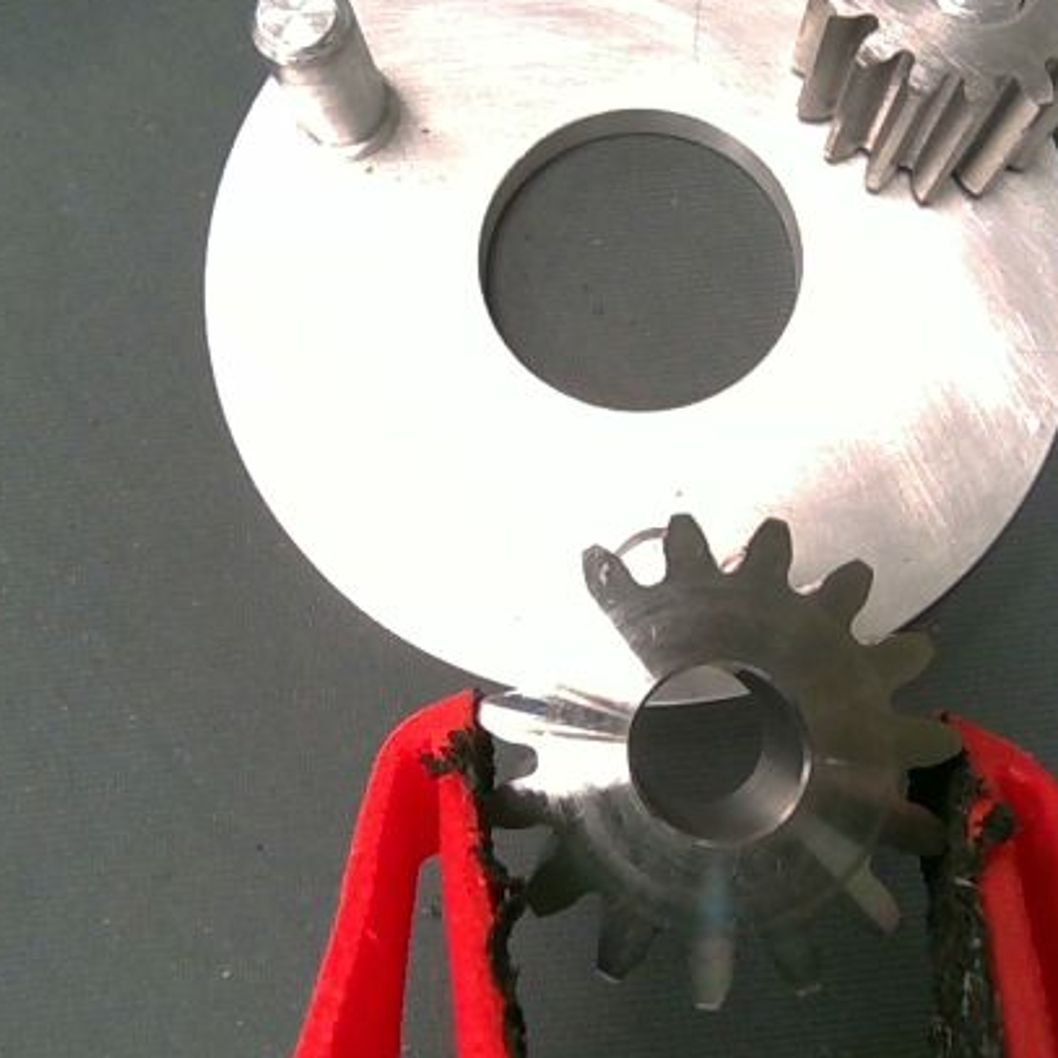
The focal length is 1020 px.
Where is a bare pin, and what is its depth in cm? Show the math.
Pixel: (321, 66)
Endpoints: (284, 86), (367, 44)
Size in the image = √((367 - 284)² + (86 - 44)²) = 93 px
True size ≈ 1.3 cm
Depth = focal length · true size / size in the image = 1020 · 1.3 / 93 = 14.3 cm
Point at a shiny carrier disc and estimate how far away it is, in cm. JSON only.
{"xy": [370, 427], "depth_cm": 15.1}
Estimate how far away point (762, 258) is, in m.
0.16
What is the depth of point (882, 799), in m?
0.08
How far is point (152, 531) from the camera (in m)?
0.16
